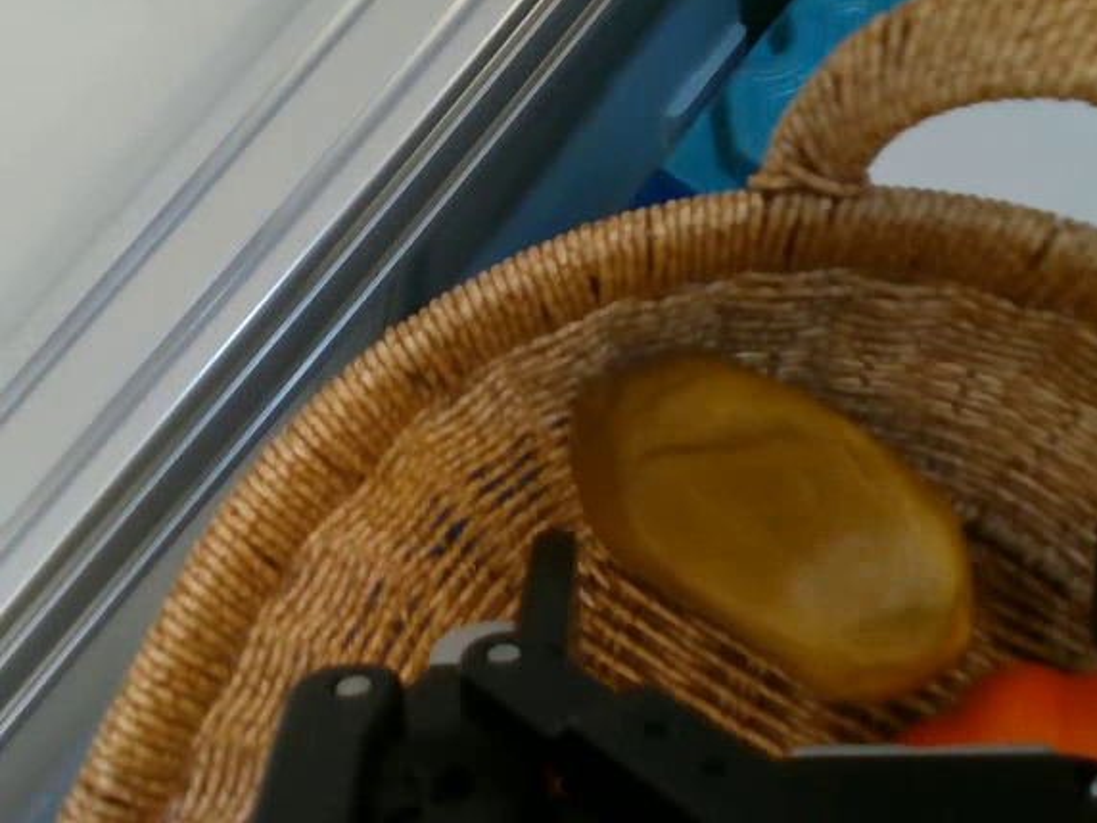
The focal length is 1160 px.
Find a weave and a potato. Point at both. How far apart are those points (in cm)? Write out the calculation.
Weave: at (382, 459), depth ≈ 23.8 cm
Potato: at (768, 528), depth ≈ 21.8 cm
Gap across the image ≈ 7.7 cm
Depth gap = 23.8 - 21.8 = 2.0 cm
Total distance = √(gap across the image² + depth gap²) = √(7.7² + 2.0²) = 8.0 cm
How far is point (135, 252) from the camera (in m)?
0.362
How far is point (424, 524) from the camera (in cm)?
26.0
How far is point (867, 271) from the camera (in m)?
0.237
